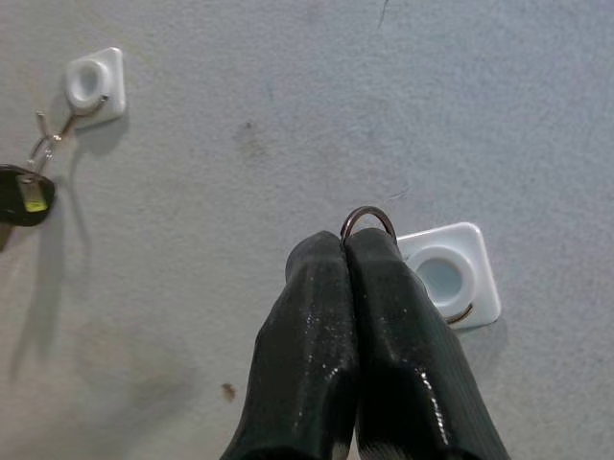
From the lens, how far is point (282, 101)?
7.99 inches

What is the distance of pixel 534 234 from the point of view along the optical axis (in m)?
0.161

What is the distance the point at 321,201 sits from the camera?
194mm

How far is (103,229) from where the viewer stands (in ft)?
0.793

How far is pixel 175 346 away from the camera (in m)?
0.222

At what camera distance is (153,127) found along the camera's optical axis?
0.756 feet

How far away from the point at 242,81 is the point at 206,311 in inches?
5.03

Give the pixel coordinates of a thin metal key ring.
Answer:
[369,218]

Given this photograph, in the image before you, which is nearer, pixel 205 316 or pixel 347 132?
pixel 347 132

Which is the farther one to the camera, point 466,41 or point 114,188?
point 114,188

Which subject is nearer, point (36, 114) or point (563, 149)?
point (563, 149)

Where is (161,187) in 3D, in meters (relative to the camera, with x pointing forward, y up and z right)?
(0.228, 0.022, -0.085)

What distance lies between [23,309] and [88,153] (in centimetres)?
11.6

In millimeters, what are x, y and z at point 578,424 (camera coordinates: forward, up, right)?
(156, -80, 109)

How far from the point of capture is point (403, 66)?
18.1cm

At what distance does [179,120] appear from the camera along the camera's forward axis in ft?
0.737

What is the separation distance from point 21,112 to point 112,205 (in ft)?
0.335

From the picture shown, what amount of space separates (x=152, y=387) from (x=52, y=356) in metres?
0.080
